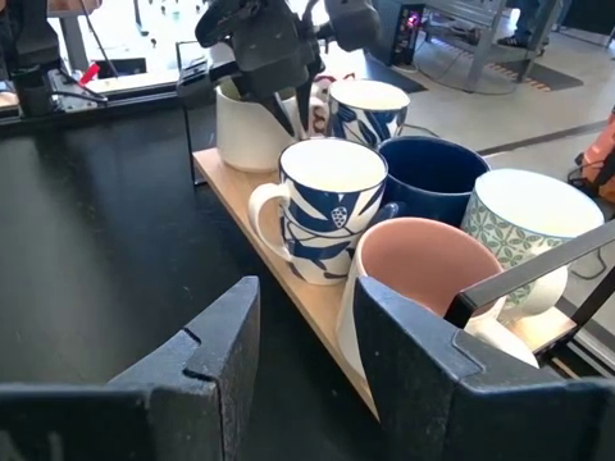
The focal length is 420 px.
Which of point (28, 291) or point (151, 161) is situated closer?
point (28, 291)

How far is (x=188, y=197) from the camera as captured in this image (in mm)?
526

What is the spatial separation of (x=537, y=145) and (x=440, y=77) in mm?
1074

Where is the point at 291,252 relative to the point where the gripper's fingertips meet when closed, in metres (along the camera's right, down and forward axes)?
(-0.016, 0.000, 0.235)

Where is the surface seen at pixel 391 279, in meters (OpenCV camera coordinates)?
(0.060, 0.036, 0.309)

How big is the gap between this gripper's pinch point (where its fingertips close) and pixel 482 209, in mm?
218

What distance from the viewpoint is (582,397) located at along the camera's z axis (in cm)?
4.3

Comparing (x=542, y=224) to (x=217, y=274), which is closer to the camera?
(x=542, y=224)

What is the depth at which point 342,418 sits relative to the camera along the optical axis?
323 millimetres

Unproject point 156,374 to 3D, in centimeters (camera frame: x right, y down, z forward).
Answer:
(-2.2, 2.1, 5.9)

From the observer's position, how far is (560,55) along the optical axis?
3930 mm

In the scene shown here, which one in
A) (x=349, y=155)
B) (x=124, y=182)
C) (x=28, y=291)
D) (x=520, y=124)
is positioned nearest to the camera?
(x=349, y=155)

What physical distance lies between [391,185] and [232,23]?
0.179 meters

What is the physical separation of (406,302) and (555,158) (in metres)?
2.747

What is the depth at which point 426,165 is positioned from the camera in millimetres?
412

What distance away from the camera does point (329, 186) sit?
0.298 meters

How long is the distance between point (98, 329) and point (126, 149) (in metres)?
0.337

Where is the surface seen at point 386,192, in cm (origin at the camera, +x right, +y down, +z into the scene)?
(6.2, -3.0, 33.8)

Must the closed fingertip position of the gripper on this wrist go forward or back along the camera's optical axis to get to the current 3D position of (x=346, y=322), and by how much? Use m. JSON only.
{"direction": "forward", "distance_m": 0.189}

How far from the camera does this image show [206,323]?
77 millimetres

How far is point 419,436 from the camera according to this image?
0.252 feet

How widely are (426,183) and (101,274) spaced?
33.8 centimetres

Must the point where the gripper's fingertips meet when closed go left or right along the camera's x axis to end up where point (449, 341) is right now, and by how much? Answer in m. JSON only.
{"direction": "right", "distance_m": 0.023}

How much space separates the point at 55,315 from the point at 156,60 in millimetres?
2644

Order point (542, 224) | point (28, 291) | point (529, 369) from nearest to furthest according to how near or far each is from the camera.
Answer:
1. point (529, 369)
2. point (542, 224)
3. point (28, 291)

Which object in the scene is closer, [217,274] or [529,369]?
[529,369]

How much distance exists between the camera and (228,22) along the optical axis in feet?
1.066
